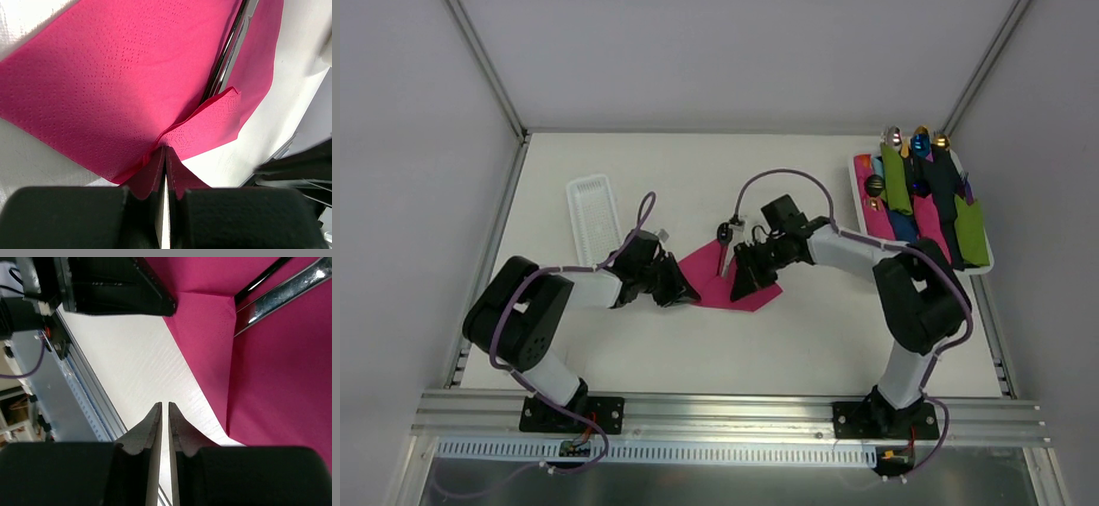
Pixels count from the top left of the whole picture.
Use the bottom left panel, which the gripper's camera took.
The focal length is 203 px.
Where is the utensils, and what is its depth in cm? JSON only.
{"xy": [283, 293], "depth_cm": 11.9}
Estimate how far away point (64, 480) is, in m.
0.030
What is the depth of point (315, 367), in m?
0.119
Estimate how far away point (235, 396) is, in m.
0.163
